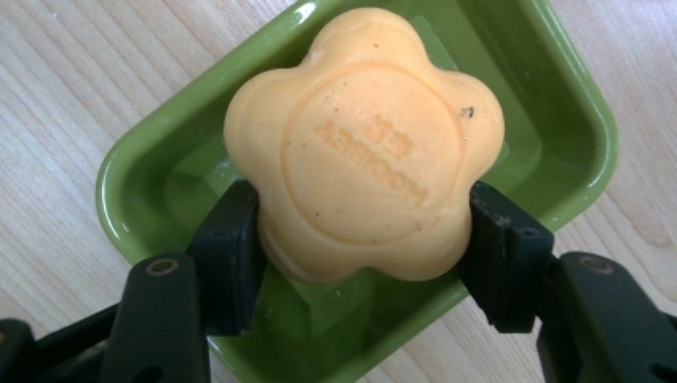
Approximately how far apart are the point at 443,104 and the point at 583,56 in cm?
9.9

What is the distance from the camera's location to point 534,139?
109 millimetres

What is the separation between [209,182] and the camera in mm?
114

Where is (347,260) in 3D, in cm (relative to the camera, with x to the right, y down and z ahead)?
(0.2, 1.5, 7.3)

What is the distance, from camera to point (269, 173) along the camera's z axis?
0.233ft

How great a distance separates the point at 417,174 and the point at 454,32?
0.074m

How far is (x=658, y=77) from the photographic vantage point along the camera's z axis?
133 millimetres

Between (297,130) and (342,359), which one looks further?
(342,359)

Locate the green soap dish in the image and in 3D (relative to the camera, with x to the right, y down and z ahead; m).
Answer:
(575, 102), at (0.060, -0.022, 0.087)

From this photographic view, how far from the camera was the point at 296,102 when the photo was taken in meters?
0.067

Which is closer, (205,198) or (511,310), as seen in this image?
(511,310)

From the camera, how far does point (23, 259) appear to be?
0.123m

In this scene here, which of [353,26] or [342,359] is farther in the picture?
[342,359]

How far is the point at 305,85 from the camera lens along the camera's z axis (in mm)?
67

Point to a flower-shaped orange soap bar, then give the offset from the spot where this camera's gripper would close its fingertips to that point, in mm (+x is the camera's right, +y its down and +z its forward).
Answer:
(363, 144), offset (-4, -15, -46)

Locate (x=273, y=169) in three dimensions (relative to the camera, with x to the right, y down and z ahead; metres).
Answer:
(-0.013, -0.004, 0.070)

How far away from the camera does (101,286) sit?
0.126m

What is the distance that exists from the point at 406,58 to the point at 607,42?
111mm
